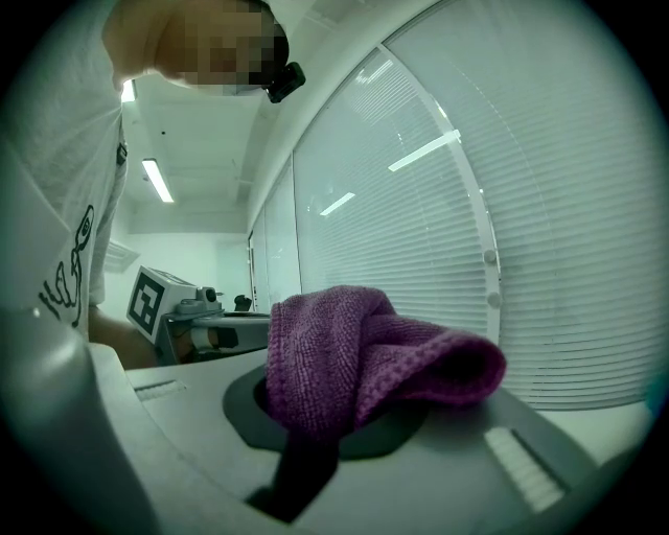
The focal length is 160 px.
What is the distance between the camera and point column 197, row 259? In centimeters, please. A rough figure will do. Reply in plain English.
Seen from the camera, point column 197, row 259 lies at a depth of 332 cm.
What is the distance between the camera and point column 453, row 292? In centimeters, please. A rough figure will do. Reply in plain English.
Seen from the camera, point column 453, row 292 lies at a depth of 40 cm.
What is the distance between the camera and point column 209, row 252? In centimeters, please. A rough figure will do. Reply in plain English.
Seen from the camera, point column 209, row 252 lies at a depth of 349 cm.
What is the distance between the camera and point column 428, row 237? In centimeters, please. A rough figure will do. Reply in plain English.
Seen from the camera, point column 428, row 237 lies at a depth of 46 cm.
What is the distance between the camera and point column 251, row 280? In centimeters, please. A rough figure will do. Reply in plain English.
Seen from the camera, point column 251, row 280 lies at a depth of 381 cm.
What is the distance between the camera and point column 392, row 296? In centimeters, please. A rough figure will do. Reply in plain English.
Seen from the camera, point column 392, row 296 lies at a depth of 59 cm.
